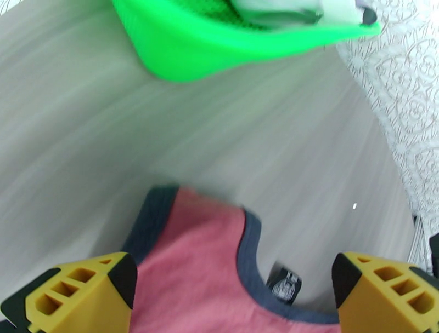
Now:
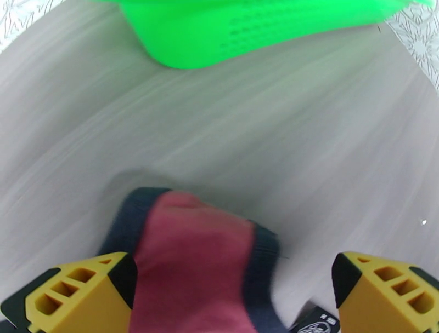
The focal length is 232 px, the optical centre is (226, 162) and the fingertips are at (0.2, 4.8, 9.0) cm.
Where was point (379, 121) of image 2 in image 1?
[319, 126]
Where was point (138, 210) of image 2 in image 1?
[161, 203]
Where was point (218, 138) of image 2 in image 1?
[201, 142]
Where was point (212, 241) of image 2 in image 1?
[214, 227]
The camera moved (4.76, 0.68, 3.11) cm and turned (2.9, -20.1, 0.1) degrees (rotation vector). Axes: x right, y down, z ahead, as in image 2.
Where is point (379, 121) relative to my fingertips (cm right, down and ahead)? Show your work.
Same point in image 1: (319, 126)
Lens distortion: too large to triangulate
Depth by eye ≈ 16.7 cm
Right of the camera ≈ 13.5 cm
Down from the camera ≈ -3.6 cm
From the fingertips = (right, down, depth) - fingertips = (13.5, -3.6, 16.7) - (0.2, 4.8, 9.0) = (13.3, -8.4, 7.7) cm
If I closed now, would that point be between the fingertips? no
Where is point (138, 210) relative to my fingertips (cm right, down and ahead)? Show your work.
Same point in image 1: (161, 203)
Lens distortion: small
Without the rotation = (161, 203) rotated by (-2.9, 20.1, -0.1) degrees = (244, 214)
Parallax in x = 244 - 138 = 106 px
Pixels from centre = 244 - 226 = 18 px
Depth = (focal length · move right - pixels from centre · move ahead) / parallax = (232 · 4.76 - 18 · 3.11) / 106 = (1104.32 - 55.98) / 106 = 1048.34 / 106 = 9.9 cm
Right of the camera ≈ -4.0 cm
Down from the camera ≈ 2.2 cm
From the fingertips = (right, down, depth) - fingertips = (-4.0, 2.2, 9.9) - (0.2, 4.8, 9.0) = (-4.2, -2.6, 0.9) cm
If I closed now, would that point be between the fingertips? no
